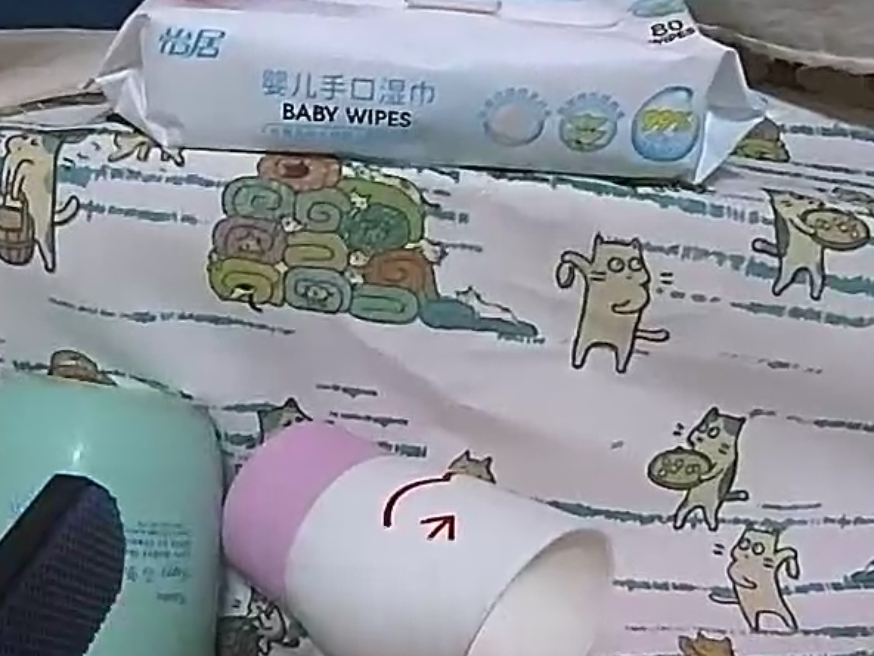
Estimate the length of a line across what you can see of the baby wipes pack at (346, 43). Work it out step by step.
Physical span ≈ 20.3 cm
Edge pixels: (122, 27), (744, 74)
Apparent span = √((744 - 122)² + (74 - 27)²) = 624 px
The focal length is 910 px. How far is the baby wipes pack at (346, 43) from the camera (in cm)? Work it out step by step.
Depth = focal length · physical span / apparent span = 910 · 20.3 / 624 = 29.6 cm
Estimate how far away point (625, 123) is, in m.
0.29
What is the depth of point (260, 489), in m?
0.27
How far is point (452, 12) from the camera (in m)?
0.29
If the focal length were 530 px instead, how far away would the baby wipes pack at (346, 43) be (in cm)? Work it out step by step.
Depth = focal length · physical span / apparent span = 530 · 20.3 / 624 = 17.2 cm
